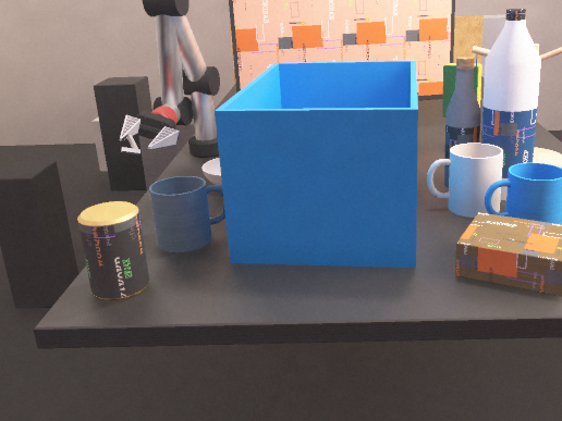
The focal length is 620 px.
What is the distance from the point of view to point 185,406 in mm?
1865

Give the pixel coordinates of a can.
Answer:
[113, 250]

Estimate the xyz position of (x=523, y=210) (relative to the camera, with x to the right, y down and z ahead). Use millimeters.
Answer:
(354, 0, 883)

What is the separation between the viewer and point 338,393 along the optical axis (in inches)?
73.18

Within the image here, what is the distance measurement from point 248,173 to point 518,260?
36.3 cm

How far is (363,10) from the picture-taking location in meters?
1.341

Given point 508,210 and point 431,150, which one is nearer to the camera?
point 508,210

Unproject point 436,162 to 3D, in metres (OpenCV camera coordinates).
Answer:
(0.250, -0.077, 0.979)

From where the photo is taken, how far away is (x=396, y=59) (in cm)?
138.7

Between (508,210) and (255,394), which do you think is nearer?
(508,210)

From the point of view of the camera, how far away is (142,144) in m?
2.881

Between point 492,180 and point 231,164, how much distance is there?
16.40 inches

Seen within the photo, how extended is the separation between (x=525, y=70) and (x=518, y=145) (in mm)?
123

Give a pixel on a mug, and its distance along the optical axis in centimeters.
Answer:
(533, 193), 86.5 centimeters

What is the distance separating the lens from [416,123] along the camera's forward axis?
75.5 centimetres

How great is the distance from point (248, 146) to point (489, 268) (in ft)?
1.139

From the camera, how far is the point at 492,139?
100.3cm

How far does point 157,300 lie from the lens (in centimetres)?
80.2
